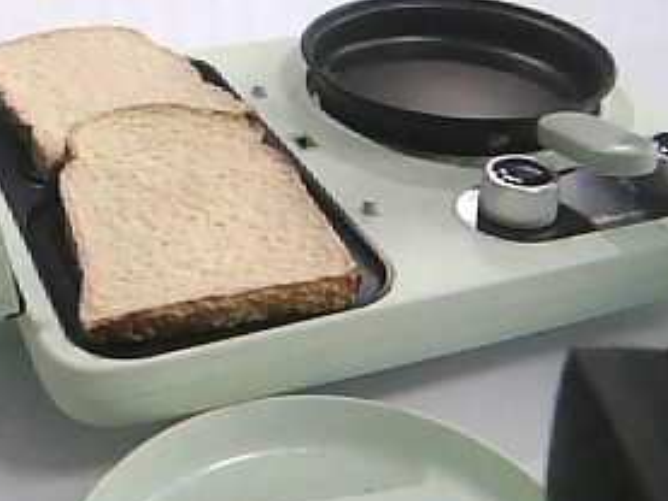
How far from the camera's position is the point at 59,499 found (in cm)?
44.6

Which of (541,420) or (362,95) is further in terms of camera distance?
(362,95)

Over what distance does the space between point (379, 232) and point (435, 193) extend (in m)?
0.043

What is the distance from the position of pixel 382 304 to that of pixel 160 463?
103 millimetres

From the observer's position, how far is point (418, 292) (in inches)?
18.72

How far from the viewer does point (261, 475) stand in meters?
0.457

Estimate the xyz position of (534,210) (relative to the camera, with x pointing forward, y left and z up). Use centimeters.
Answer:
(51.0, -8.4, 1.7)

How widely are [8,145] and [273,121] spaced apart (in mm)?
132

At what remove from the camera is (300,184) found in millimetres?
505

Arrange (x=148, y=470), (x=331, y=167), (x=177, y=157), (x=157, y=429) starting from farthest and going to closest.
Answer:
(x=331, y=167) > (x=177, y=157) > (x=157, y=429) > (x=148, y=470)

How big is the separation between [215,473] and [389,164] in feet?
0.581

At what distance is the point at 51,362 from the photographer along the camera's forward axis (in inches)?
16.83

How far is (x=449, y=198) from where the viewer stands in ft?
1.758

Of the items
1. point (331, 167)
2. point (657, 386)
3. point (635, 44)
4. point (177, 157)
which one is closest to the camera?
point (657, 386)

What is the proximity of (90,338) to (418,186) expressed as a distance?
181 mm

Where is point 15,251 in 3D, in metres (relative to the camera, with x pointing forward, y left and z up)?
(0.477, 0.130, -0.001)

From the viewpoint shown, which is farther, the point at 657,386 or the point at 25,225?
the point at 25,225

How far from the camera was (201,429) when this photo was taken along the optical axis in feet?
1.488

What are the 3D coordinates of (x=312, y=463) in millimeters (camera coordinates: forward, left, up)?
(465, 9, -81)

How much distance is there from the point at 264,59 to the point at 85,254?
9.18 inches

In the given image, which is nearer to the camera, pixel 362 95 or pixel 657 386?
pixel 657 386

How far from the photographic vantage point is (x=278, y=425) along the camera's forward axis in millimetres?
466

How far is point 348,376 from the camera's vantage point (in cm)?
48.3
